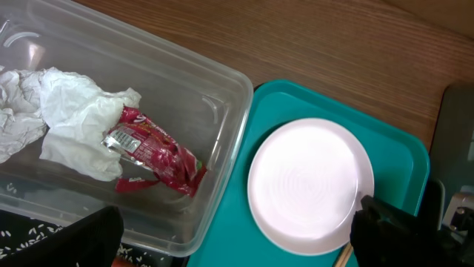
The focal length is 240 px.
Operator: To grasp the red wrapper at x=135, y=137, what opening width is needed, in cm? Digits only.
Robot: 4
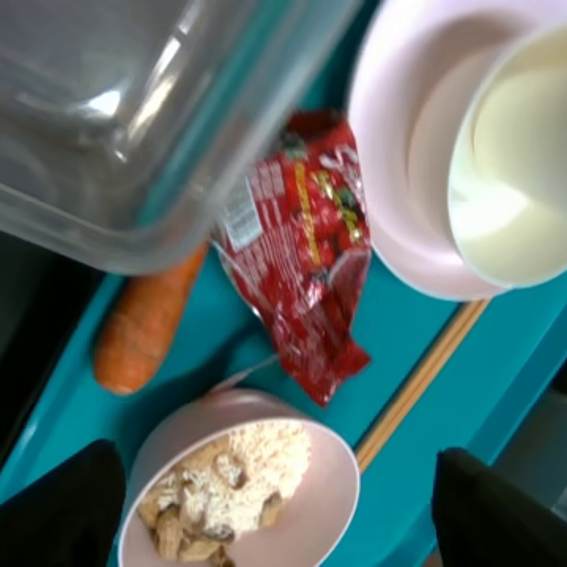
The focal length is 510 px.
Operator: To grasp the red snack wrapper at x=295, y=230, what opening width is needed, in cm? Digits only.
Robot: 6
